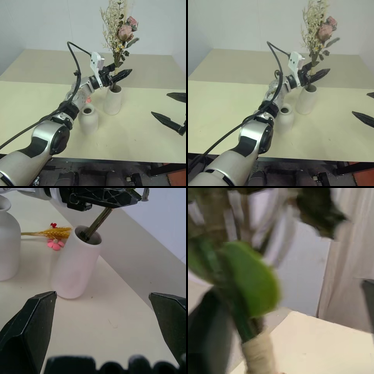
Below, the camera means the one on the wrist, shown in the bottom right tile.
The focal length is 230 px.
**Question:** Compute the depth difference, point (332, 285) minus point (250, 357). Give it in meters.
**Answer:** About 0.93 meters further away.

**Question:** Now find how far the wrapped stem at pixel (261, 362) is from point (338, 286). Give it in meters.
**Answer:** Around 0.96 meters, point to point.

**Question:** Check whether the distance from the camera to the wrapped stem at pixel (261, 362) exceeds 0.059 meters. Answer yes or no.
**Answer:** yes

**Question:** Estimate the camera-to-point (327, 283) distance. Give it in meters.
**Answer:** Depth: 1.03 meters.

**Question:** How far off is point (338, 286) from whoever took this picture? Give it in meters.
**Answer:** Close to 1.02 meters.

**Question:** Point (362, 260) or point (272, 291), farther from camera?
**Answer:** point (362, 260)

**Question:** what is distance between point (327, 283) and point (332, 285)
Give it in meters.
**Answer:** approx 0.02 meters

